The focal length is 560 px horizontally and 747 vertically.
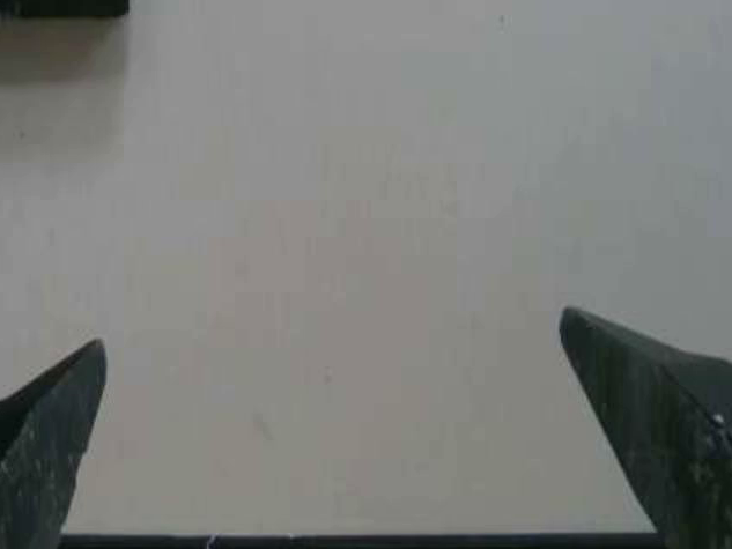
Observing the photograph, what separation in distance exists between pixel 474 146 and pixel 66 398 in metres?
0.419

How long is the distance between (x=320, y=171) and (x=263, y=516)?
280mm

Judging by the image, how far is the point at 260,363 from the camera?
514 mm

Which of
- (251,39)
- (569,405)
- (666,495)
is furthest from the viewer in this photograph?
(569,405)

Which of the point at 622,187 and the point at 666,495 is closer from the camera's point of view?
the point at 666,495

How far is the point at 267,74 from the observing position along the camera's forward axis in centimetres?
43.5

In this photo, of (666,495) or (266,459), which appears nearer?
(666,495)

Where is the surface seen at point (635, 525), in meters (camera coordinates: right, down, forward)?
(0.287, 0.203, 0.645)

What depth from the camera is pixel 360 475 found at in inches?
22.47

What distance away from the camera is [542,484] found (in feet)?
1.995

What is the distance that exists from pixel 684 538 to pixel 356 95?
386mm

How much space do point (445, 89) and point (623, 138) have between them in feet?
0.514

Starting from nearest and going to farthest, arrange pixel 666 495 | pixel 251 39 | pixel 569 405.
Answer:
pixel 666 495 → pixel 251 39 → pixel 569 405

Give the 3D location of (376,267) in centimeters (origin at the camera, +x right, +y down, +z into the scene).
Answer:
(0.7, -0.4, 50.1)

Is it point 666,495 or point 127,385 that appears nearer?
point 666,495

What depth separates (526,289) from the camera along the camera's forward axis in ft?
1.746

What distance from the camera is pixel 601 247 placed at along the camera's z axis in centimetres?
53.0

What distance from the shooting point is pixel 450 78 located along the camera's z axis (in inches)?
18.10

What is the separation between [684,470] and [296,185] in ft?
1.295

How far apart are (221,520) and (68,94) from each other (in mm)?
343

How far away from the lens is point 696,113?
0.504 meters

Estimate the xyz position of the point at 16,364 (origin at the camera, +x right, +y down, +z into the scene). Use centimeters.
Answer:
(-31.9, 6.2, 47.6)

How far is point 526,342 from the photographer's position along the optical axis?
550 millimetres
